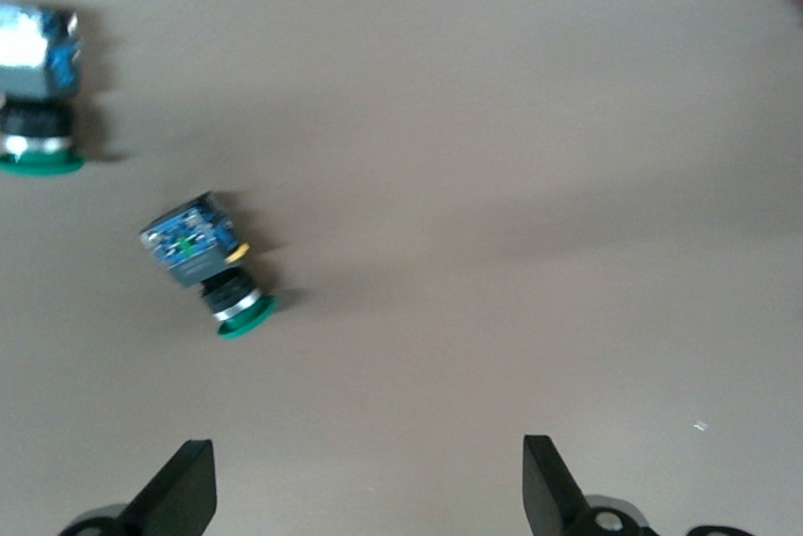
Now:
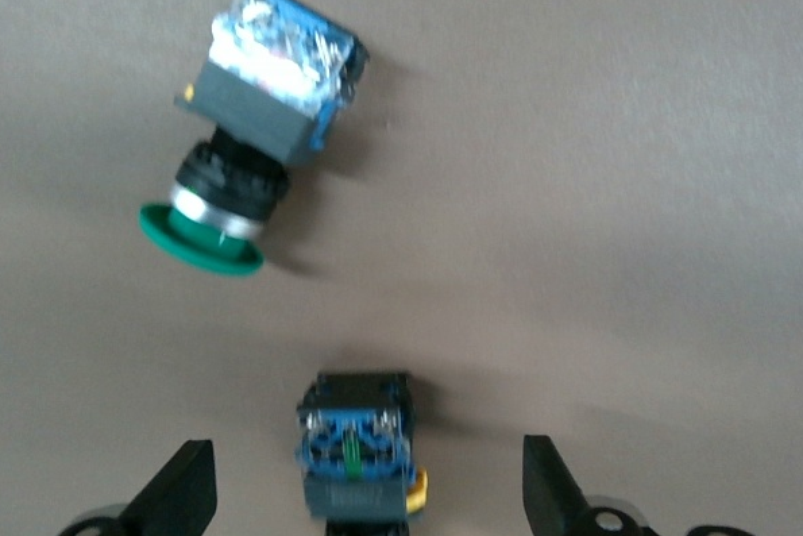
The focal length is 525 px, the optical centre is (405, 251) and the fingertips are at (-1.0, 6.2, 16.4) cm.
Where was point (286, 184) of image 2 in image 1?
[70, 110]
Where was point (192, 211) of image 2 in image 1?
[20, 147]
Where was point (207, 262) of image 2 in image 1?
[45, 170]
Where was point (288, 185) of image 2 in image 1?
[72, 110]
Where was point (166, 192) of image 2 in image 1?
out of view
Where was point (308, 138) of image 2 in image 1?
[52, 78]
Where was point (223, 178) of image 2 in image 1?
[21, 119]
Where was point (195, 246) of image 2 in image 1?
[34, 164]
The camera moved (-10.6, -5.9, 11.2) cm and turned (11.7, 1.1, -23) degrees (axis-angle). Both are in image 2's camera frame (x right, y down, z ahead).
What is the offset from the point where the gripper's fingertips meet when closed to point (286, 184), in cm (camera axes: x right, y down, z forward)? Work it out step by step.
In image 1: (70, 110)
Lens distortion: small
Corrected for the turn = (70, 110) rotated by (-11.7, -1.1, 23) degrees = (133, 102)
Disparity in x = 133 - 286 = -153 px
Pixels from centre = 133 - 405 = -272 px
Depth = (focal length * move right - pixels from centre * move ahead) / disparity = (525 * (-10.6) - (-272) * 11.2) / (-153) = (-5565 - (-3046.4)) / (-153) = -2518.6 / (-153) = 16.5 cm
Right of the camera = (x - centre x) * depth / focal length = (286 - 405) * 16.5 / 525 = -3.7 cm
Down from the camera = (y - centre y) * depth / focal length = (184 - 251) * 16.5 / 525 = -2.1 cm
From the fingertips = (right, down, depth) - fingertips = (-3.7, -2.1, 16.5) - (-1.0, 6.2, 16.4) = (-2.7, -8.3, 0.1) cm
Is that point where the fingertips would close? no
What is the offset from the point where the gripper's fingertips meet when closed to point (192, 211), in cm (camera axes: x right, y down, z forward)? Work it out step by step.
In image 1: (20, 147)
Lens distortion: small
Corrected for the turn = (20, 147) rotated by (-11.7, -1.1, 23) degrees = (72, 114)
Disparity in x = 72 - 192 = -120 px
Pixels from centre = 72 - 405 = -333 px
Depth = (focal length * move right - pixels from centre * move ahead) / disparity = (525 * (-10.6) - (-333) * 11.2) / (-120) = (-5565 - (-3729.6)) / (-120) = -1835.4 / (-120) = 15.3 cm
Right of the camera = (x - centre x) * depth / focal length = (192 - 405) * 15.3 / 525 = -6.2 cm
Down from the camera = (y - centre y) * depth / focal length = (211 - 251) * 15.3 / 525 = -1.2 cm
From the fingertips = (right, down, depth) - fingertips = (-6.2, -1.2, 15.3) - (-1.0, 6.2, 16.4) = (-5.2, -7.4, -1.1) cm
Is that point where the fingertips would close? no
